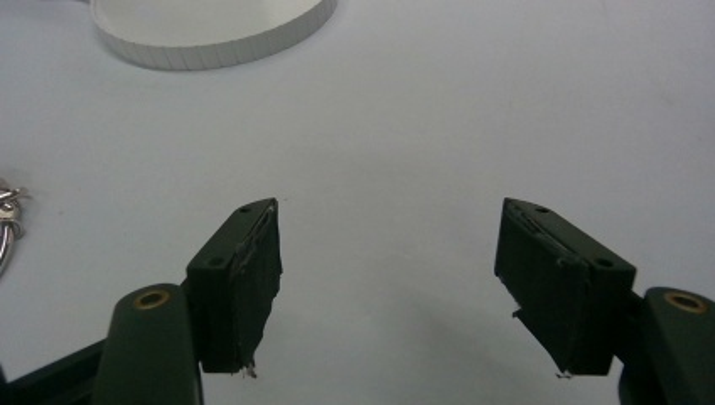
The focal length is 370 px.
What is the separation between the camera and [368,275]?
5.57 inches

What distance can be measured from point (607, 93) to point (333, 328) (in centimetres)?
19.1

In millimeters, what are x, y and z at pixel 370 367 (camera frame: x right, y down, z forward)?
(4, 55, 123)

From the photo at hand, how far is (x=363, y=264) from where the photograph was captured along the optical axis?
0.144 meters

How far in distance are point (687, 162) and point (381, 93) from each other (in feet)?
0.490

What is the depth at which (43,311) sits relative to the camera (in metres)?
0.137

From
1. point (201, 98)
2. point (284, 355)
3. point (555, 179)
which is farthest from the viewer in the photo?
point (201, 98)

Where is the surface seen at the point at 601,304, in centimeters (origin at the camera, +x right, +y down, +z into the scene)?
(4.5, 1.9, 6.7)

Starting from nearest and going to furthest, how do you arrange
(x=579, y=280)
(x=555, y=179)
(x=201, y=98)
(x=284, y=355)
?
(x=579, y=280), (x=284, y=355), (x=555, y=179), (x=201, y=98)

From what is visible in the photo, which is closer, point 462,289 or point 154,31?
point 462,289

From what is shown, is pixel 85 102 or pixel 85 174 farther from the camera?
pixel 85 102

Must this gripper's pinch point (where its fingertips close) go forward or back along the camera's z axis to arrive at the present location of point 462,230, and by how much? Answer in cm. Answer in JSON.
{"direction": "forward", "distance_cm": 3.9}

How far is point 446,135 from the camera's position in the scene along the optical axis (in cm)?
18.3

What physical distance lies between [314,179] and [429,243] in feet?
0.196

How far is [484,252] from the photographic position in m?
0.146

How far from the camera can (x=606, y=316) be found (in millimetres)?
68

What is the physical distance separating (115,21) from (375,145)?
19.5 cm

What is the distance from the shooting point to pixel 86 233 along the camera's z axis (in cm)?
15.6

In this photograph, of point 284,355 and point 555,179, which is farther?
point 555,179

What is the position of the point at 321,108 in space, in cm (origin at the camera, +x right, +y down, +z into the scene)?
(-1.9, -5.0, 19.7)

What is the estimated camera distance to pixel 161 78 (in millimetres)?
217

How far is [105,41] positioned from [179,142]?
0.114m

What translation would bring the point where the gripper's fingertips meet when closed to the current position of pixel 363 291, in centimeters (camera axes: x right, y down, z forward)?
(-0.6, 2.7, 2.6)

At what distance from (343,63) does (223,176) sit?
4.00 inches

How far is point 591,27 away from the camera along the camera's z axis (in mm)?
234

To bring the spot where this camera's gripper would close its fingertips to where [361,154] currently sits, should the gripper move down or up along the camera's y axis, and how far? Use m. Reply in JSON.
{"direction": "up", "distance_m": 0.030}

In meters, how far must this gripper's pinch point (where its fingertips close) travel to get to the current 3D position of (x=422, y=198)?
0.054
